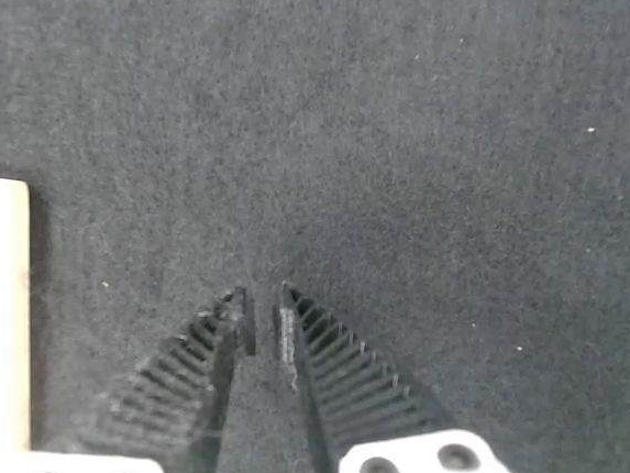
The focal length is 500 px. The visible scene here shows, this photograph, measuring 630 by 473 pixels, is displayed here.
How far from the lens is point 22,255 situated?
12.7cm

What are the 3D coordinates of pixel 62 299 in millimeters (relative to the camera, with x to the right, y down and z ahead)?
(-69, 17, 133)

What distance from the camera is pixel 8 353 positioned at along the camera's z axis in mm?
127

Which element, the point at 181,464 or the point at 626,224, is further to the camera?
the point at 626,224

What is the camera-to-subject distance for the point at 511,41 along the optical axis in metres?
0.129

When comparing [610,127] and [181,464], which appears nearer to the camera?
[181,464]

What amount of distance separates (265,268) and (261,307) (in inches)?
0.43

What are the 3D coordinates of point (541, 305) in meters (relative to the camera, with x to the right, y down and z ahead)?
(0.062, 0.019, 0.141)

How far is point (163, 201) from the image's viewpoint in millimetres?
130

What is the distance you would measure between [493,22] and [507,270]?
0.064 meters

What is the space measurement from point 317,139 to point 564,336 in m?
0.088

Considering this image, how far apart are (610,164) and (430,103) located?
51 mm

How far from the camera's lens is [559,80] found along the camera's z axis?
0.131m

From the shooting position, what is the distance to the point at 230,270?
5.29 inches

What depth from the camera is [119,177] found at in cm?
12.9

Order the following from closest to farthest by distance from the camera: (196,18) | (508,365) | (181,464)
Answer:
(181,464) < (196,18) < (508,365)

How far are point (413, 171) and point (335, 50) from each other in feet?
0.121

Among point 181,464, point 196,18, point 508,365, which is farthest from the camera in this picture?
point 508,365

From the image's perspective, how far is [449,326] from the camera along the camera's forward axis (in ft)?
0.461

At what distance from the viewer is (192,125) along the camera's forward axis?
127mm

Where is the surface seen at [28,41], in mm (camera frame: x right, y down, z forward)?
(-71, -48, 121)

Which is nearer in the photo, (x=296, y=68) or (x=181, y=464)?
(x=181, y=464)
